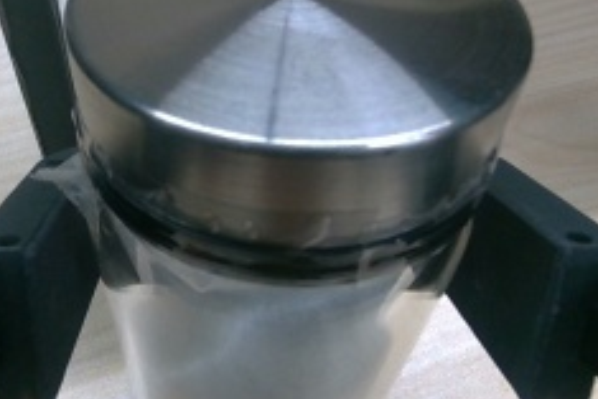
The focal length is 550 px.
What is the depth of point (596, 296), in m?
0.07
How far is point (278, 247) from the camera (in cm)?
5.8
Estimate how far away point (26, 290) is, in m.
0.07
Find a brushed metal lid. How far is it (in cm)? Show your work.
Location: (301, 44)
Endpoints: (75, 80), (520, 80)
Span in the image = 520 - 75 = 445 px
Physical span ≈ 4.9 cm
Depth = focal length × physical span / span in the image = 550 × 4.9 / 445 = 6.1 cm
